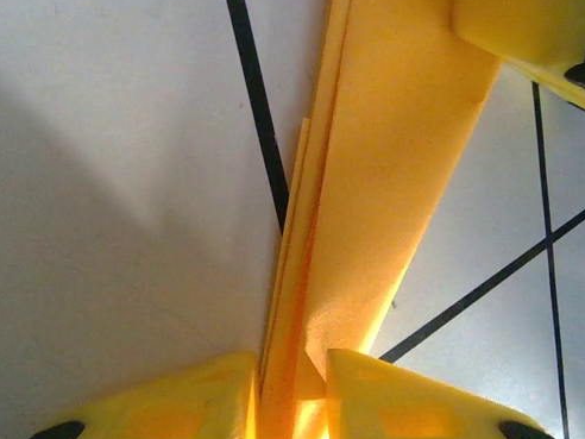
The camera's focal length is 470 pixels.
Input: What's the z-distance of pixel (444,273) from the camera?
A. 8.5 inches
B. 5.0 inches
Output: B
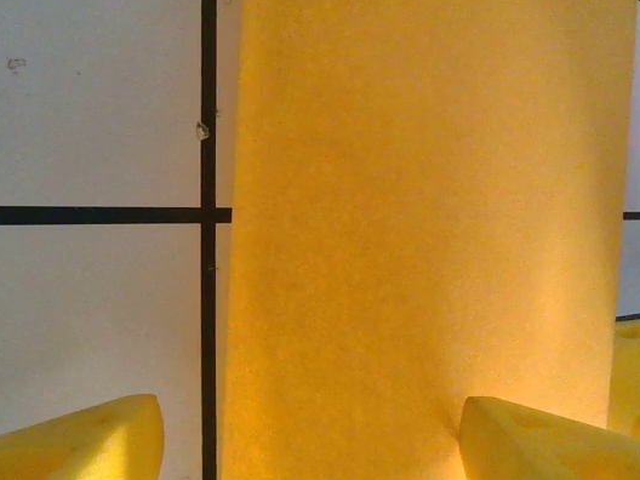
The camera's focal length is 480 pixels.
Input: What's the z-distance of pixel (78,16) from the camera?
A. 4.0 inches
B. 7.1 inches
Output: A
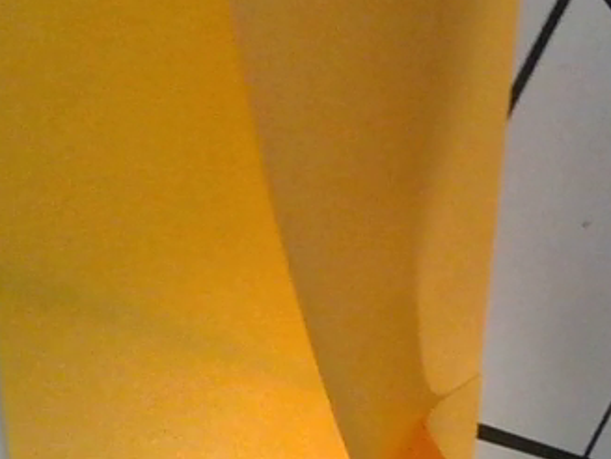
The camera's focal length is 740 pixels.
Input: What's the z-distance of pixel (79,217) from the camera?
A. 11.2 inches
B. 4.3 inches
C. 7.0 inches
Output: B
